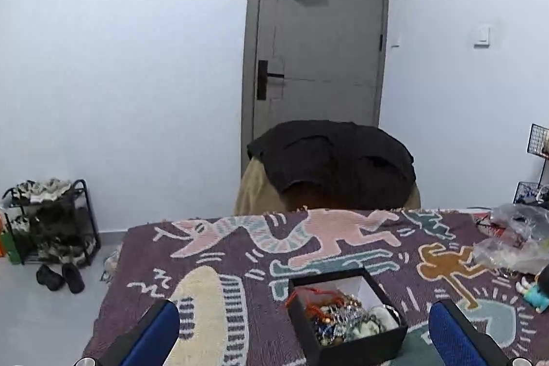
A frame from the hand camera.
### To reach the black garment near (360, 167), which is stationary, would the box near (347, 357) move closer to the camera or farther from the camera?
farther

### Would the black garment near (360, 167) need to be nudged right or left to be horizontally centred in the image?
left

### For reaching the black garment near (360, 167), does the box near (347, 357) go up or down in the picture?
up

